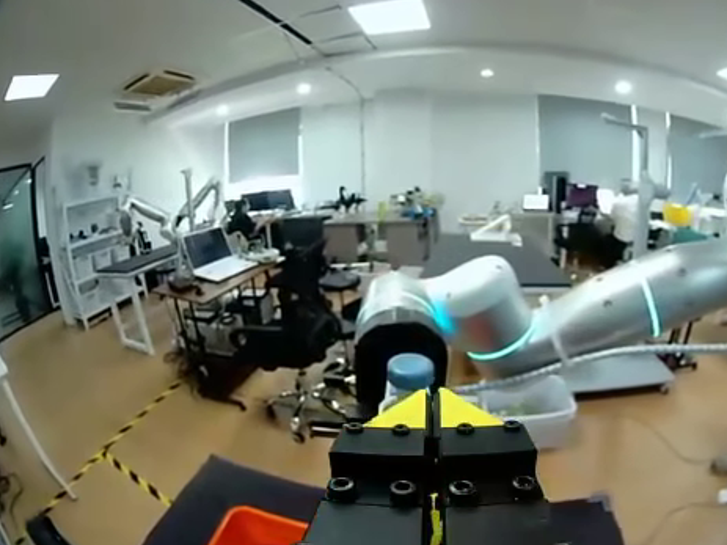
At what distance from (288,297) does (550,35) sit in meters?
3.106

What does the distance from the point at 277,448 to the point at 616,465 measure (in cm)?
163.1

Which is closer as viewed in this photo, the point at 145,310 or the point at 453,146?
the point at 145,310

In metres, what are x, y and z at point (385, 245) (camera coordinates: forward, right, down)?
(3.650, 0.240, -0.292)

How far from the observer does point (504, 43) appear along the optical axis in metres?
2.506

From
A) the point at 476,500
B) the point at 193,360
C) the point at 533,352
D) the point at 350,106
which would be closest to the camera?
the point at 476,500

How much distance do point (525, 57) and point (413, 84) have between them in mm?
1683

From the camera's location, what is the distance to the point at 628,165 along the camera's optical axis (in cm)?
374.2

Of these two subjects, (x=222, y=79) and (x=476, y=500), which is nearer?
(x=476, y=500)

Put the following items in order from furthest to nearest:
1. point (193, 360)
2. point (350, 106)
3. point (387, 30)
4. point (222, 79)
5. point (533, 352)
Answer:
1. point (350, 106)
2. point (222, 79)
3. point (387, 30)
4. point (193, 360)
5. point (533, 352)

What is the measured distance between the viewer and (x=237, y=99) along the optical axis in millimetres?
3973

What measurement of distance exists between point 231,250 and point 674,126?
6.305 meters

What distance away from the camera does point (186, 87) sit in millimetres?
3179

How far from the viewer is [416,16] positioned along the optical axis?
2.085m

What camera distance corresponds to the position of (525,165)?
422.1 centimetres

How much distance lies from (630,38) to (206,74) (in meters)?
4.354

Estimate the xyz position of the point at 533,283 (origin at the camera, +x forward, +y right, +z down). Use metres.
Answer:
(1.309, 0.728, 0.050)

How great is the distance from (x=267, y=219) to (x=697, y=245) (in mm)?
5114

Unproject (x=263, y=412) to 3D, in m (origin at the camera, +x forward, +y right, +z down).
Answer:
(1.764, -0.613, 0.797)

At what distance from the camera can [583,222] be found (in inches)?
137.51

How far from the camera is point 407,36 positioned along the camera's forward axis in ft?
8.589

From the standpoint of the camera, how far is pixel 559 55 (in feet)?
7.740

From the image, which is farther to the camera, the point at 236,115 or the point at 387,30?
the point at 236,115
